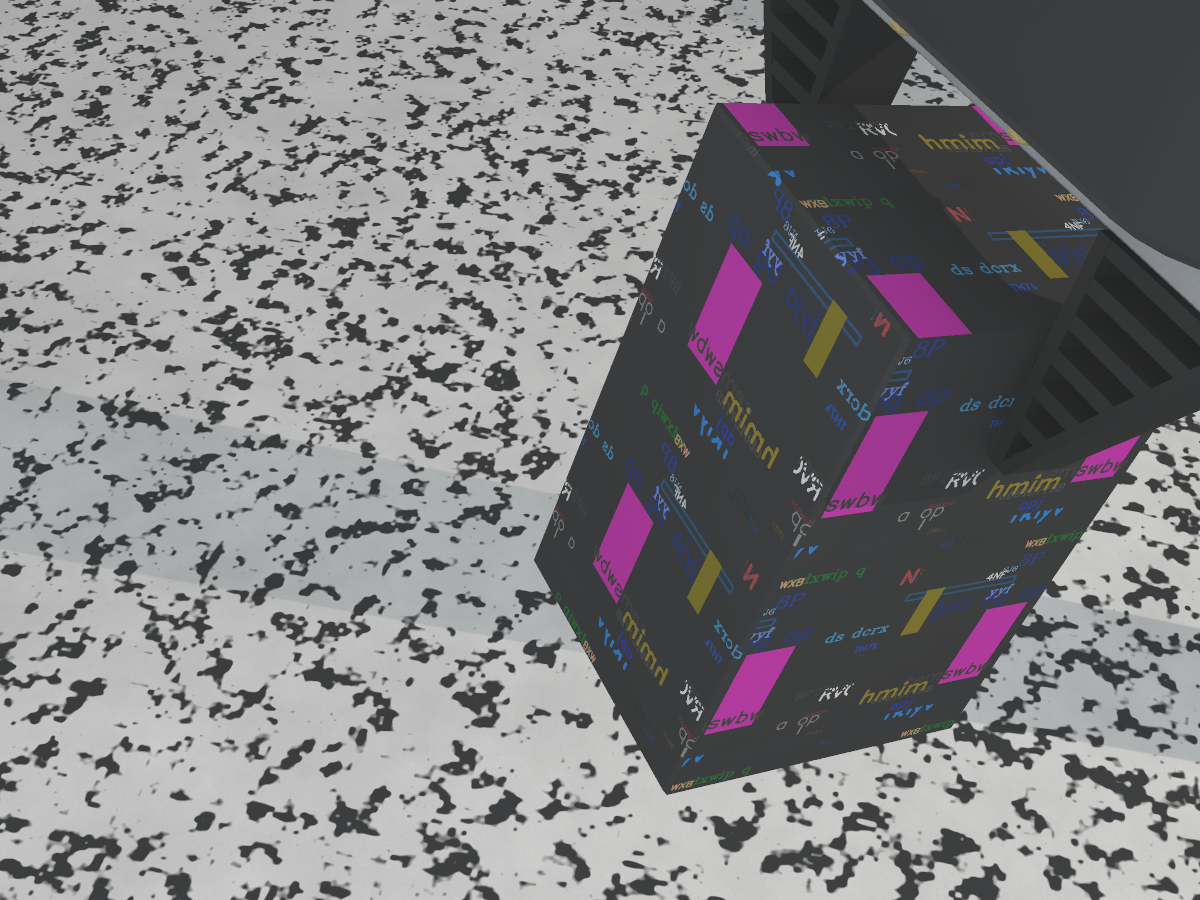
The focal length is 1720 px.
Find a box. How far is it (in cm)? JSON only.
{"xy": [824, 440], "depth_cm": 28.3}
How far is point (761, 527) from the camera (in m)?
0.30
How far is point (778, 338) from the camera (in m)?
0.29
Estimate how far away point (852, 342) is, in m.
0.27
